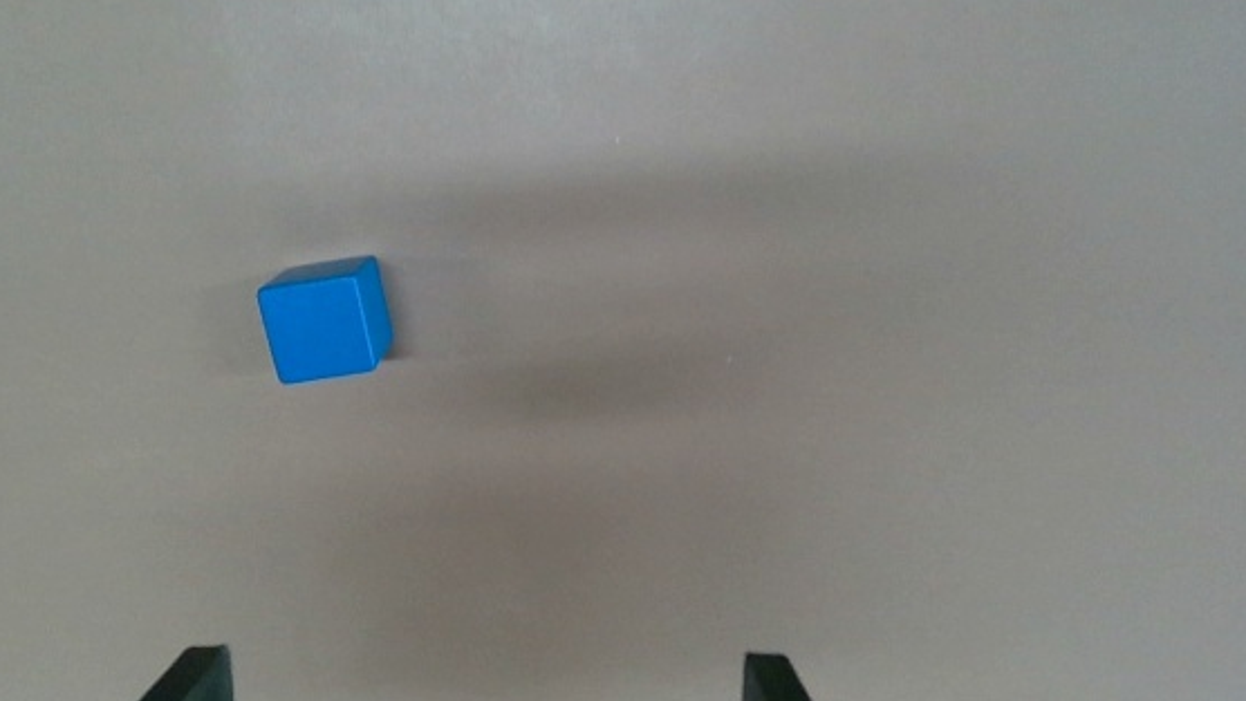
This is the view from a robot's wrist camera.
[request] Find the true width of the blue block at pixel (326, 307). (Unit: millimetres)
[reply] roughly 60 millimetres
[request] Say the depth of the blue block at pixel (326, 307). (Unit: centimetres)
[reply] I'd estimate 41.5 centimetres.
